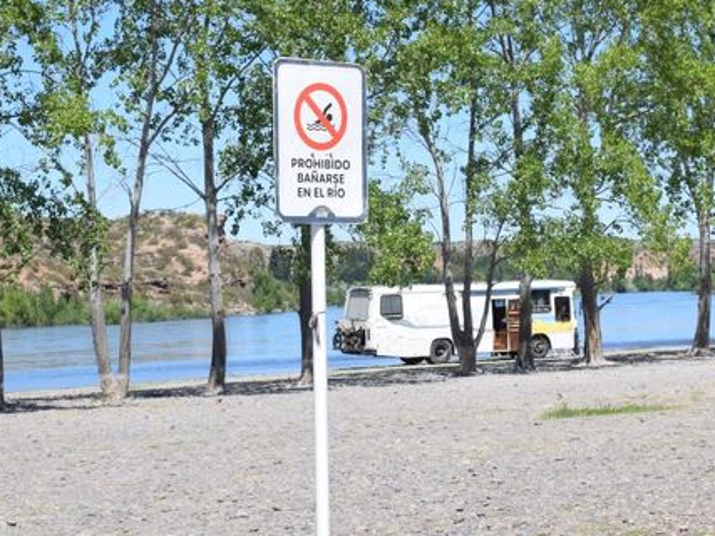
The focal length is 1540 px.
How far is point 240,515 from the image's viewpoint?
14.0 meters

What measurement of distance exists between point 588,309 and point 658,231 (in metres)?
4.53

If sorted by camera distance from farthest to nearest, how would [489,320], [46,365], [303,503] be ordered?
1. [46,365]
2. [489,320]
3. [303,503]

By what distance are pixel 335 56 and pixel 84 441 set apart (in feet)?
47.9

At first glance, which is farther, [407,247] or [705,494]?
[407,247]

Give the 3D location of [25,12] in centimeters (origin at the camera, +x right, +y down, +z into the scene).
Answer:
(-678, -523, 3180)

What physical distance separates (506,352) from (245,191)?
2260 centimetres

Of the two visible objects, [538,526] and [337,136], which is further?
[538,526]

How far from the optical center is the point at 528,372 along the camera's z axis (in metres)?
42.8

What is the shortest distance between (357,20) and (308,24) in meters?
1.72

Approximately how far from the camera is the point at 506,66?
40.1 meters

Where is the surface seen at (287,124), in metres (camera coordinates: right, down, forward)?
(-0.36, -0.74, 7.94)

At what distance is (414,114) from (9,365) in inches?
1707

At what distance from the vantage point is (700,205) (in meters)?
45.2

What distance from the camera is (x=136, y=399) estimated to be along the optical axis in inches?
1479

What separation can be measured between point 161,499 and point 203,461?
4.16 m

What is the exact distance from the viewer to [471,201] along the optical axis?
40713mm

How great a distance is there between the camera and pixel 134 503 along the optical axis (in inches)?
605

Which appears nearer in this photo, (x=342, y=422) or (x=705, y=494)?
(x=705, y=494)

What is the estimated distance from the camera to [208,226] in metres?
37.7

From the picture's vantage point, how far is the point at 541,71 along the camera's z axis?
39.9 m

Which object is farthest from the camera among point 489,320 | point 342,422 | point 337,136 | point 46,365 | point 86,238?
point 46,365

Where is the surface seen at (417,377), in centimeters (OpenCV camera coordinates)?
(173, 313, 4408)
